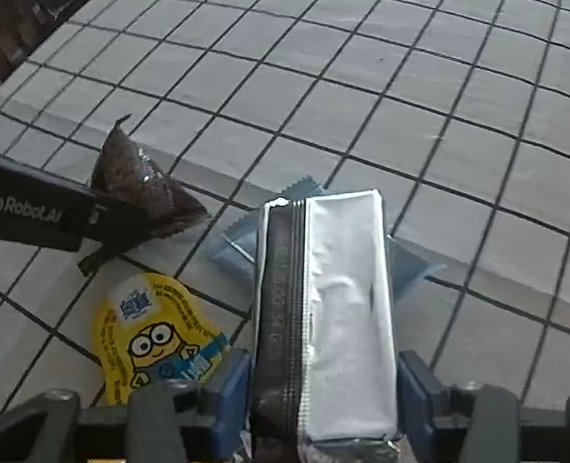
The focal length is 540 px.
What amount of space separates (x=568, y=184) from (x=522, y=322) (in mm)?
81

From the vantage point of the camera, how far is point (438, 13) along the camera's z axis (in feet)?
1.060

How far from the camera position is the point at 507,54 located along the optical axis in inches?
11.64

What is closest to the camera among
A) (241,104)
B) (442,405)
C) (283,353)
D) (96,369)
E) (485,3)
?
(442,405)

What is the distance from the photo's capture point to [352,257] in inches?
5.66

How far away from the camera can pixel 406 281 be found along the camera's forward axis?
0.663 feet

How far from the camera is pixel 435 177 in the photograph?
9.87 inches

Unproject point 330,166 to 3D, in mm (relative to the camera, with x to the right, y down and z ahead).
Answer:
(22, -32, 261)

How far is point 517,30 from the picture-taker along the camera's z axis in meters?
0.308

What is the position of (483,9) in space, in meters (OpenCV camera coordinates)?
(0.130, -0.149, 0.323)

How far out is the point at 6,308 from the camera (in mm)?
239

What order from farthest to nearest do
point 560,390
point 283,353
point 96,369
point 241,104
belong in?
point 241,104, point 96,369, point 560,390, point 283,353

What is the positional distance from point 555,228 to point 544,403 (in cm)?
8.4

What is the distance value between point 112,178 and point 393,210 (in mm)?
124

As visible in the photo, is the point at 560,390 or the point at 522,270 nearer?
the point at 560,390

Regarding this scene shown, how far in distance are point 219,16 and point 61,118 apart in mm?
125

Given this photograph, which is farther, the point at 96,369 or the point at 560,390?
the point at 96,369

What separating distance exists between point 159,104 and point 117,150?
9.5 cm

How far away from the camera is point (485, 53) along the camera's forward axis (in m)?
0.297

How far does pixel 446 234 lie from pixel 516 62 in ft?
0.442

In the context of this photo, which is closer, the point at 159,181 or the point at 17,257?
the point at 159,181

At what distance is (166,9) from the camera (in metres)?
0.361

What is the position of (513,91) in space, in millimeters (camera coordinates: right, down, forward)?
(126, -79, 277)
